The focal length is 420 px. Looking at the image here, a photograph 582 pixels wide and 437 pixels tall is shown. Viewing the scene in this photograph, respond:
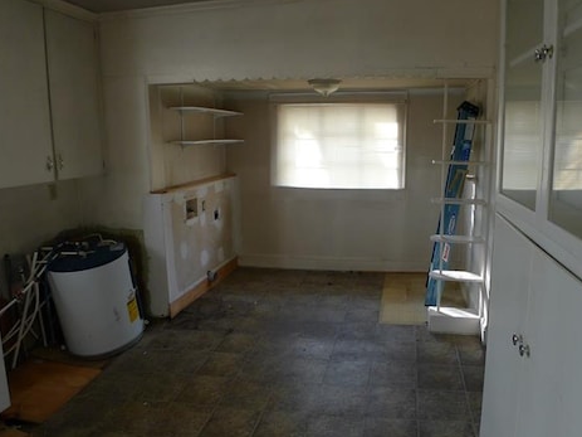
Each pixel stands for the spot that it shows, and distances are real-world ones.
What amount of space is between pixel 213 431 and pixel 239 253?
9.83ft

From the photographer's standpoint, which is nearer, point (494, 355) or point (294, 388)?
point (494, 355)

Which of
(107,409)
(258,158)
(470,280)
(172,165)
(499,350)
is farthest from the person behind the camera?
(258,158)

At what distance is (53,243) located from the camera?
3448mm

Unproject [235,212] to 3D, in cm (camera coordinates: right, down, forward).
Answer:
(-65, -8, 513)

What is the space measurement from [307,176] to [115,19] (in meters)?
2.43

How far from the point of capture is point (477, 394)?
96.6 inches

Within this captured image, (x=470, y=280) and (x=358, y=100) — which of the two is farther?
(x=358, y=100)

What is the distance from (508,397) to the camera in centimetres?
139

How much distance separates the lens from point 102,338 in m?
3.14

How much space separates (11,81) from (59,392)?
6.34ft

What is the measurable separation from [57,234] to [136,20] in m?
1.77

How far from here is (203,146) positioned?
4497mm

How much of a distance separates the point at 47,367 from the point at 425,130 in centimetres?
395

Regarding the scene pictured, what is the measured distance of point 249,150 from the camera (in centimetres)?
505

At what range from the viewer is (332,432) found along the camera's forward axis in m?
2.24

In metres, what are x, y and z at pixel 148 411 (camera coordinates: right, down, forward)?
(-0.80, 1.10, 2.54)

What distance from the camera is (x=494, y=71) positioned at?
8.51 feet

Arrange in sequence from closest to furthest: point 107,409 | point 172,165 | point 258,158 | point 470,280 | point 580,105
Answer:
point 580,105 < point 107,409 < point 470,280 < point 172,165 < point 258,158

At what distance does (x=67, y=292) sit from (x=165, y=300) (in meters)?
0.82

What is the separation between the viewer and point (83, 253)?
3152 mm

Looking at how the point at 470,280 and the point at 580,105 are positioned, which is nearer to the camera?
the point at 580,105

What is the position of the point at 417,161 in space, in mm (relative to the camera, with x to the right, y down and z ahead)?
(1426, -634, 4546)
